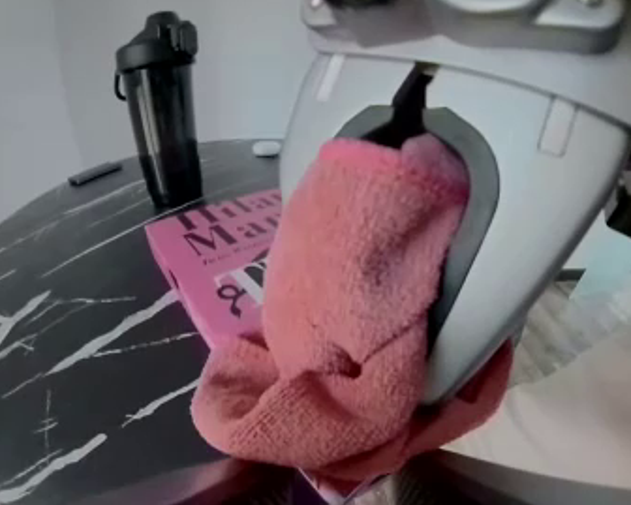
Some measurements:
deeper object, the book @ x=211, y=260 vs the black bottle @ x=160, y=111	the black bottle
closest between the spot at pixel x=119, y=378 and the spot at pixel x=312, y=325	the spot at pixel x=312, y=325
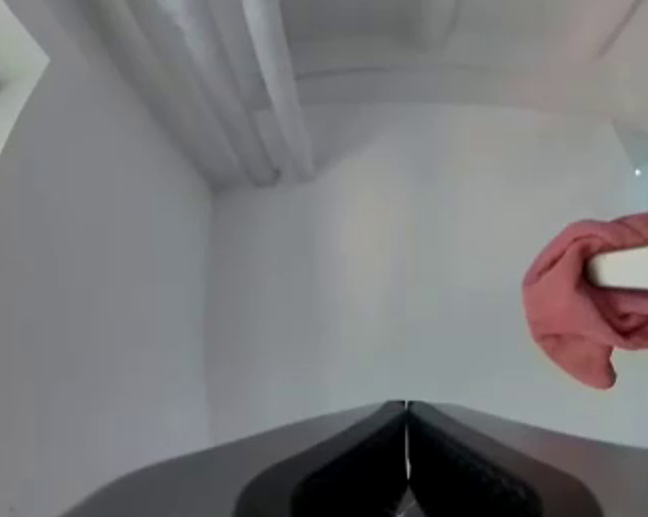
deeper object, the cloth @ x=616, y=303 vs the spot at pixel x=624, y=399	the spot at pixel x=624, y=399
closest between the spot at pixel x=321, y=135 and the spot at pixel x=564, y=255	the spot at pixel x=564, y=255
